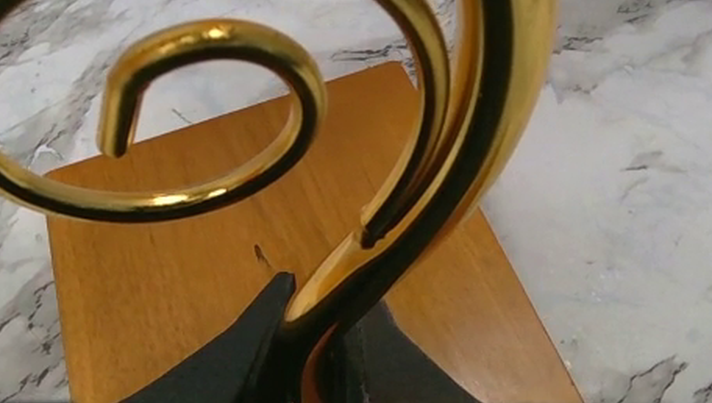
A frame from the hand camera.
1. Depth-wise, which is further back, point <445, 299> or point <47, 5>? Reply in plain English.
Farther: point <47, 5>
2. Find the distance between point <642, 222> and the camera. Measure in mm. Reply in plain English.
Depth: 210 millimeters.
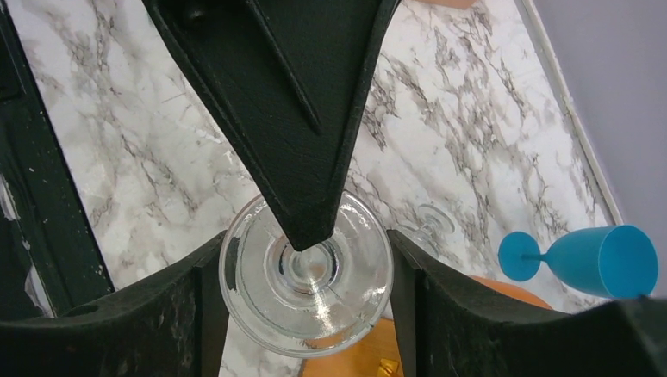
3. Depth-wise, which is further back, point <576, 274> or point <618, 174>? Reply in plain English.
Farther: point <618, 174>
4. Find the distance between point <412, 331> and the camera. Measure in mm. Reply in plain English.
Depth: 90 millimeters.
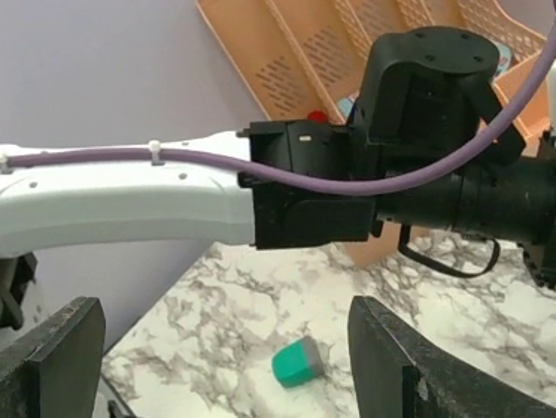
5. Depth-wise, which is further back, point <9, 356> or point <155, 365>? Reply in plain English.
Farther: point <155, 365>
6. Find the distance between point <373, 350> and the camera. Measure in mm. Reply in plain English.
Depth: 116 millimeters.
